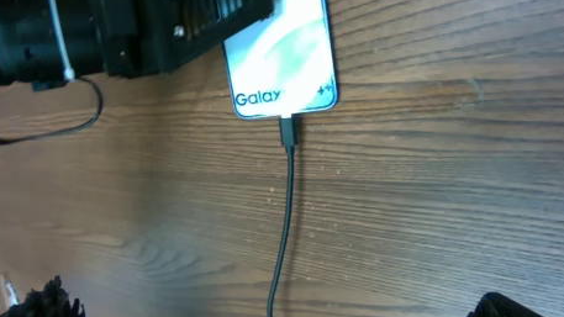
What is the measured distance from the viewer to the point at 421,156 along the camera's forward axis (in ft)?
0.82

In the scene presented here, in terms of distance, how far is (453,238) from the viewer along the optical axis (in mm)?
253

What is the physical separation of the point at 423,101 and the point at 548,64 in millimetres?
65

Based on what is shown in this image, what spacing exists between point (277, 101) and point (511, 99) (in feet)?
0.49

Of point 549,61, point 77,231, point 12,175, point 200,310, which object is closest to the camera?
point 549,61

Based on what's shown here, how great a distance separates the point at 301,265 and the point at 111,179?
260mm

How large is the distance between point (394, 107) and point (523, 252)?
11.4cm

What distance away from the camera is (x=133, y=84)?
0.40 m

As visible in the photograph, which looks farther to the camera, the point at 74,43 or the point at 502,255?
the point at 502,255

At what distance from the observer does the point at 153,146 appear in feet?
1.32

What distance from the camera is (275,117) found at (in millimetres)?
307

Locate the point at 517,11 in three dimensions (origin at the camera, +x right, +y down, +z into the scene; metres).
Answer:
(0.120, -0.075, 0.203)

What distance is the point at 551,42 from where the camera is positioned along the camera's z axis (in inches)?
7.80

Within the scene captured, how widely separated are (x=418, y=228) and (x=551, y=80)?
0.12 m

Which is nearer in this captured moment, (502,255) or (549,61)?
(549,61)

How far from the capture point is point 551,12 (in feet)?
0.64

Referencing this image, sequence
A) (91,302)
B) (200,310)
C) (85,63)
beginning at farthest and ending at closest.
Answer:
(91,302) → (200,310) → (85,63)

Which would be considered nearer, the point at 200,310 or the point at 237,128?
the point at 237,128

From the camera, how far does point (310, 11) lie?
0.845ft

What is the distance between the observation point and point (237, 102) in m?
0.31

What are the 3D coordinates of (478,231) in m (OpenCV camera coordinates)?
(0.120, 0.045, 0.243)

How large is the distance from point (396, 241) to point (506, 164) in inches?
3.50

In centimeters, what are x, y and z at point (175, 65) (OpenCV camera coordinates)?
(-6.1, -5.3, 23.1)
